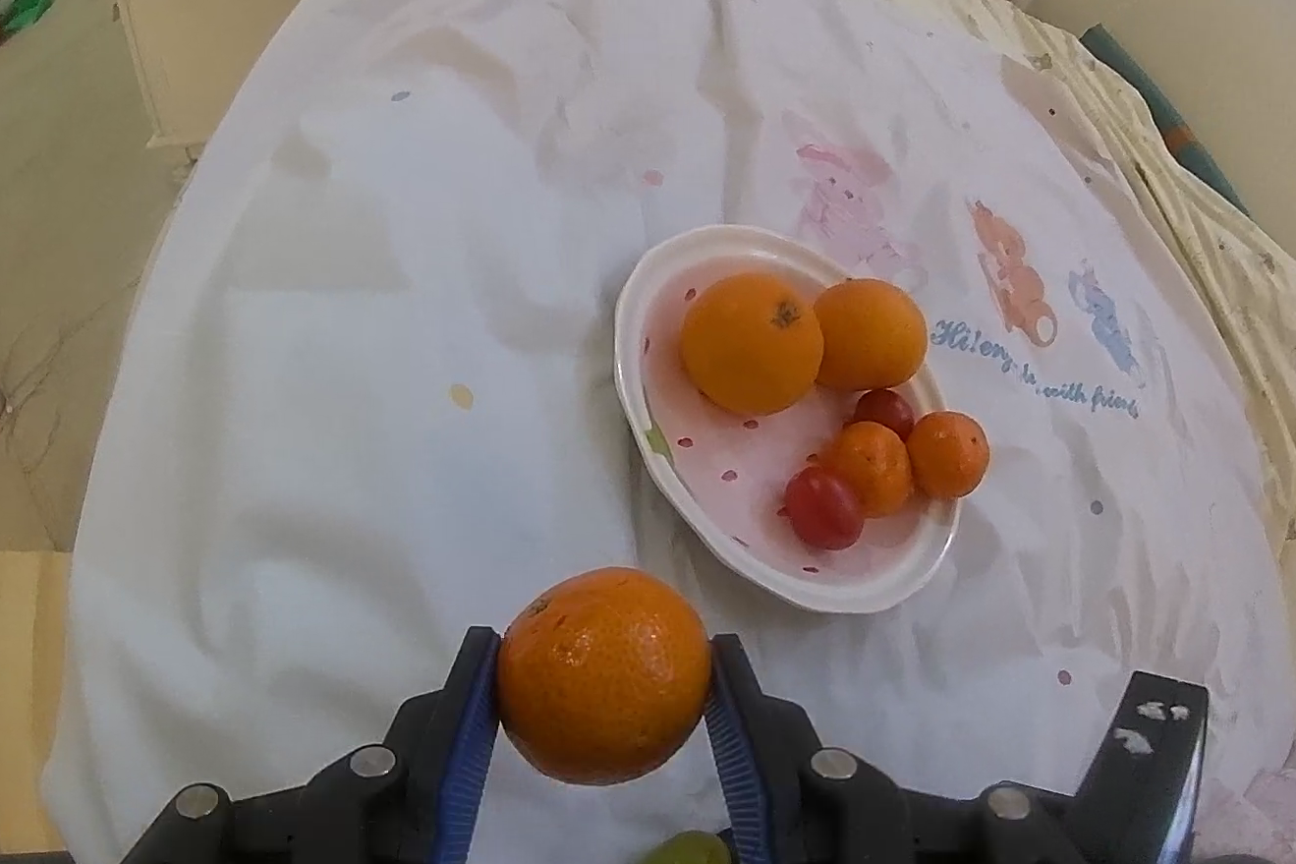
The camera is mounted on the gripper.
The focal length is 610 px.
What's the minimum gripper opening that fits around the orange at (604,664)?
Somewhere near 3.8 centimeters.
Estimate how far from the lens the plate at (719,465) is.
It's roughly 25.9 centimeters from the lens.
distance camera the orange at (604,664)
9.7 centimeters.
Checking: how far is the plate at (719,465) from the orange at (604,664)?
About 17.4 centimeters.
